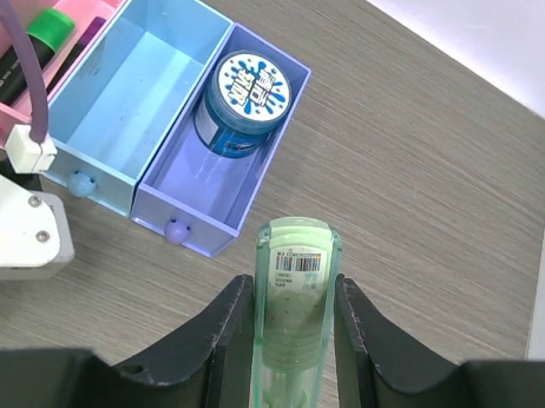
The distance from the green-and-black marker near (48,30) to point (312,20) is 0.262 meters.
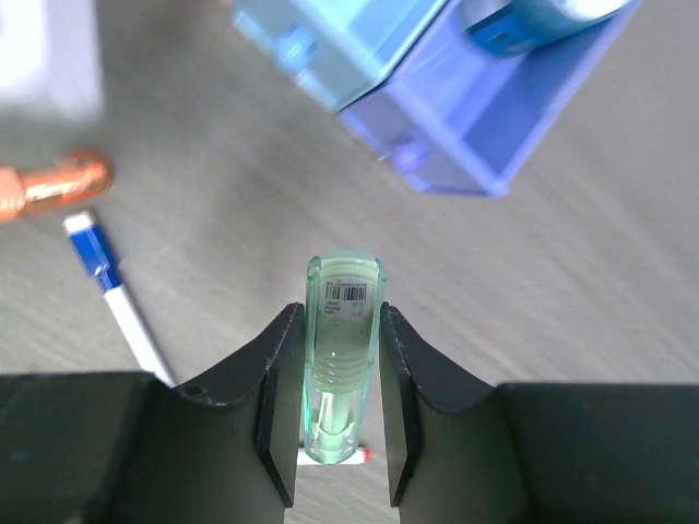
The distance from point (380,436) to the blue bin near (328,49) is 0.238 meters.
